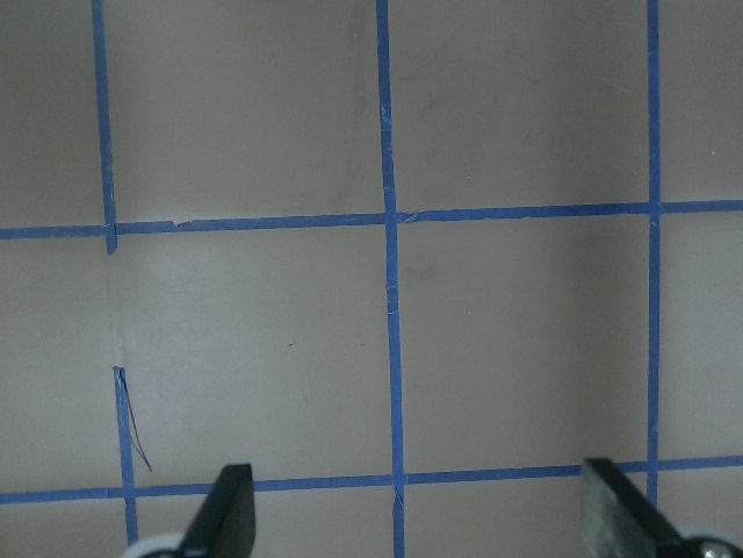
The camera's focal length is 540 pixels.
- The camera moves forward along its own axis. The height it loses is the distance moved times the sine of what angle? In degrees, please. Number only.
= 85
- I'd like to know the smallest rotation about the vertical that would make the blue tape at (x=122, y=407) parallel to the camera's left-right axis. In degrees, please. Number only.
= 88
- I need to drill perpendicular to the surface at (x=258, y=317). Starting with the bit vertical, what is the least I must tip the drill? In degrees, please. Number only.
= 0
